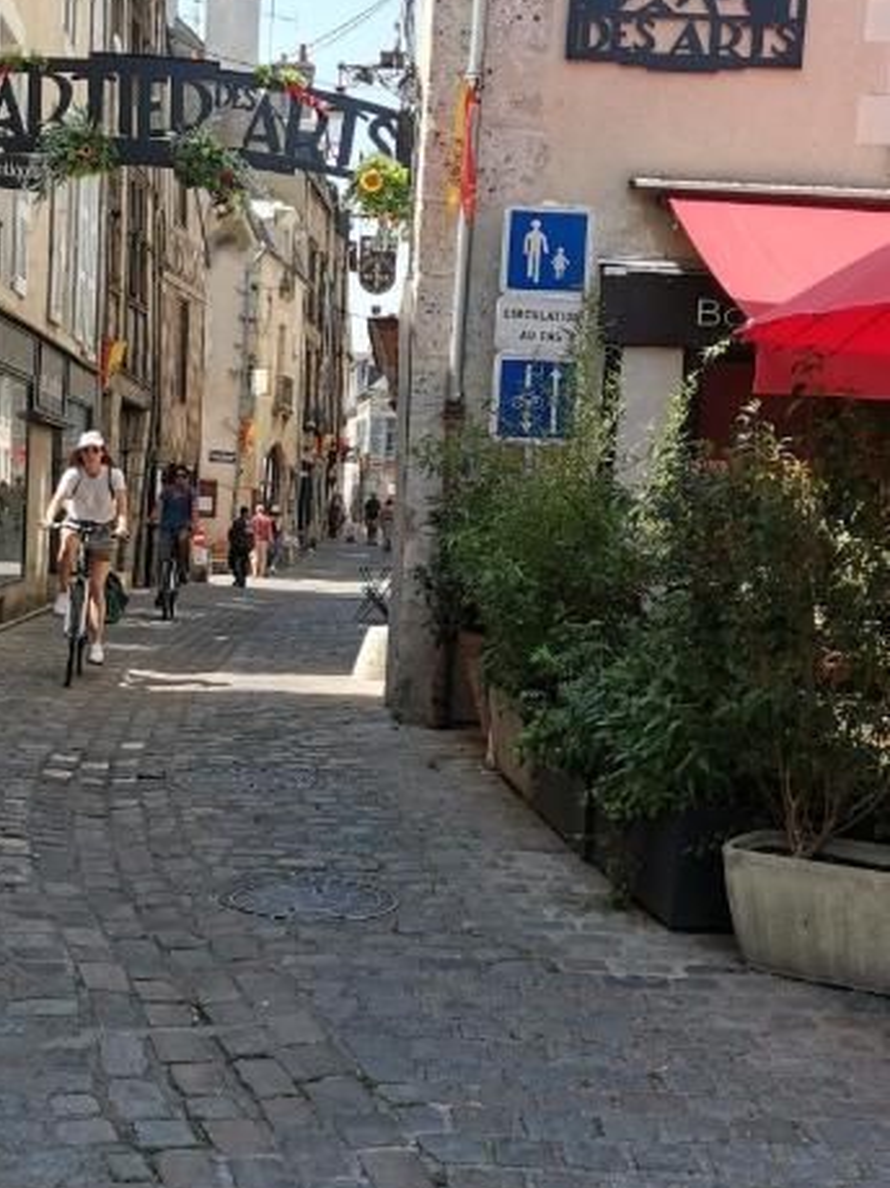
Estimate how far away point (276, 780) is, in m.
8.37
